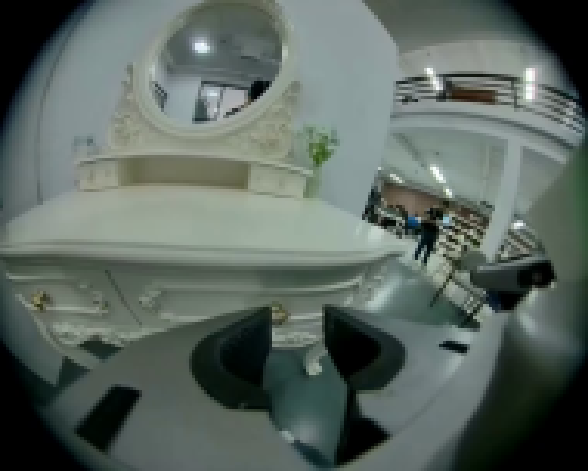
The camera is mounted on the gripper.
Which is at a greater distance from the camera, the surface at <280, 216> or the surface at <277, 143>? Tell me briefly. The surface at <277, 143> is more distant.
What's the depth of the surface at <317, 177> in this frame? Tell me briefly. I'd estimate 48.1 cm.
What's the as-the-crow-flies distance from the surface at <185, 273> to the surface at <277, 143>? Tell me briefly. approx 47.0 cm
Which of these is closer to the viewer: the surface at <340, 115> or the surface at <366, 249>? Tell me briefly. the surface at <366, 249>
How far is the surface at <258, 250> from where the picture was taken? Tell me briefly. I'd estimate 11.8 cm.
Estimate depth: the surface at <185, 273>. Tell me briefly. I'd say 9.7 cm.
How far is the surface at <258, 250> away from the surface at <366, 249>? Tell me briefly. The distance is about 13.9 cm.
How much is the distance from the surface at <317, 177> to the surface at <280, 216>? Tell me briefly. Somewhere around 33.8 cm.
